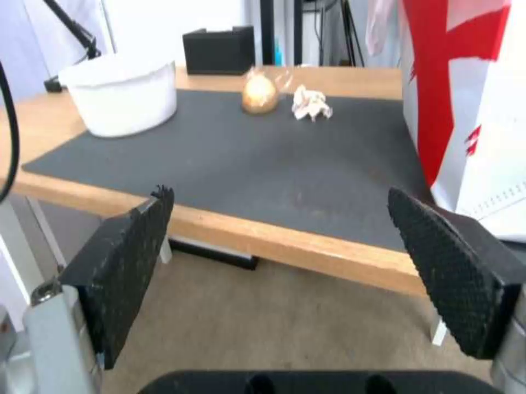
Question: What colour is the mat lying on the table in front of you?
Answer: The mat is dark grey.

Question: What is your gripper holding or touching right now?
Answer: Nothing

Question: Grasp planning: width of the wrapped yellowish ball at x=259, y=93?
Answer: The wrapped yellowish ball at x=259, y=93 measures 7.5 cm across.

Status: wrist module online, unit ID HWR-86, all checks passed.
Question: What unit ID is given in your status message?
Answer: The unit ID is HWR-86.

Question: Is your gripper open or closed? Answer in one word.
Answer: Open

